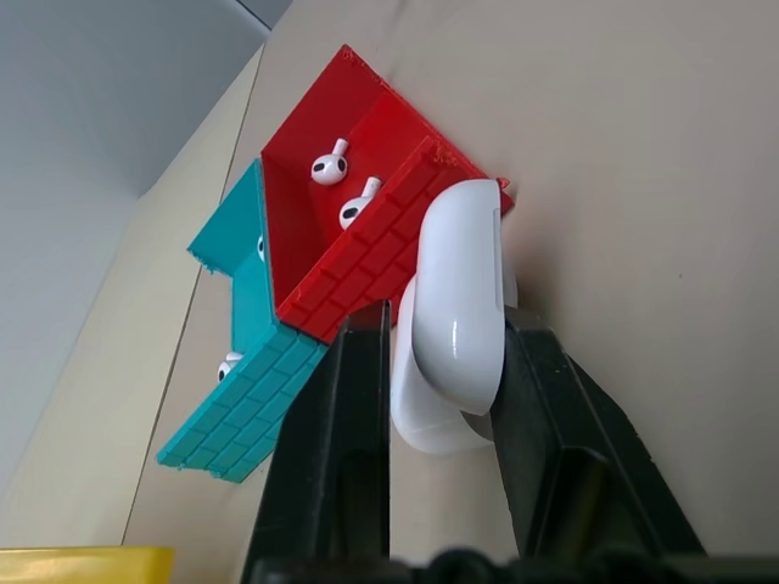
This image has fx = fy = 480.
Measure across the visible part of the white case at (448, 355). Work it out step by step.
Actual size ≈ 5.4 cm
Endpoints: (437, 454), (470, 180)
Size in the image = sqrt((470 - 437)^2 + (454 - 180)^2) = 276 px
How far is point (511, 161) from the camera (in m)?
0.15
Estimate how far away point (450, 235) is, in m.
0.09
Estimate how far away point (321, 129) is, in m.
0.25
